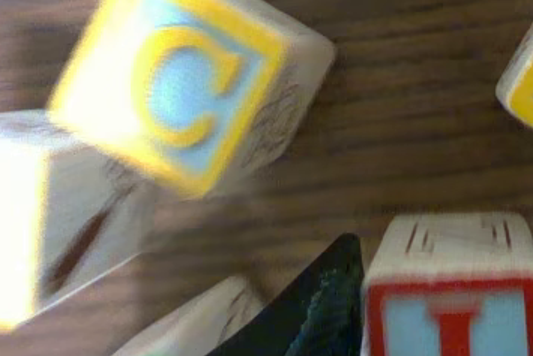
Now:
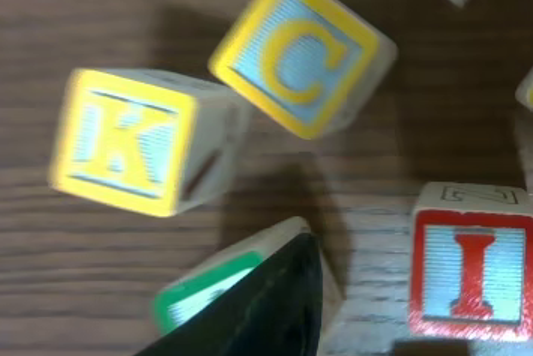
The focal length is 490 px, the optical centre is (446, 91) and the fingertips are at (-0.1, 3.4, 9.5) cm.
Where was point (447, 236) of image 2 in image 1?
[416, 312]
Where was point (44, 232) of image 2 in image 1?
out of view
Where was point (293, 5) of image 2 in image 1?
[158, 6]
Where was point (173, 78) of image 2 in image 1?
[31, 123]
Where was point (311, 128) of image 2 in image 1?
[207, 176]
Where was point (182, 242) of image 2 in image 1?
[92, 324]
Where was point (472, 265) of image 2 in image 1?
[454, 353]
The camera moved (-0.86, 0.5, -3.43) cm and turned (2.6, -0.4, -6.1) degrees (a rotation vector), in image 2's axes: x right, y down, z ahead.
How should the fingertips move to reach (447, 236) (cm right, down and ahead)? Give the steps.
Same point in image 1: (416, 312)
Lens distortion: small
Corrected for the turn = (416, 312) rotated by (-2.6, 0.4, 6.1) degrees = (394, 335)
Shift in y = 335 − 236 = 99 px
Pixels from centre = 335 − 91 = 244 px
Depth = (focal length × move down − pixels from centre × move ahead) / shift = (490 × 0.5 − 244 × (-3.43)) / 99 = (245 − (-836.92)) / 99 = 1081.92 / 99 = 10.9 cm
Right of the camera = (x − centre x) × depth / focal length = (447 − 446) × 10.9 / 490 = 0.0 cm
Down from the camera = (y − centre y) × depth / focal length = (236 − 91) × 10.9 / 490 = 3.2 cm
From the fingertips = (right, down, depth) − fingertips = (0.0, 3.2, 10.9) − (-0.1, 3.4, 9.5) = (0.1, -0.2, 1.4) cm
If I closed now, would that point be between the fingertips? maybe
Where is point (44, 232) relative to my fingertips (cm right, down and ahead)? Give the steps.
Same point in image 1: out of view, so can't triangulate
Depth ≈ 14.8 cm
Right of the camera ≈ -12.4 cm
Down from the camera ≈ 4.3 cm
From the fingertips = (right, down, depth) − fingertips = (-12.4, 4.3, 14.8) − (-0.1, 3.4, 9.5) = (-12.3, 0.9, 5.3) cm
If I closed now, would that point be between the fingertips? no
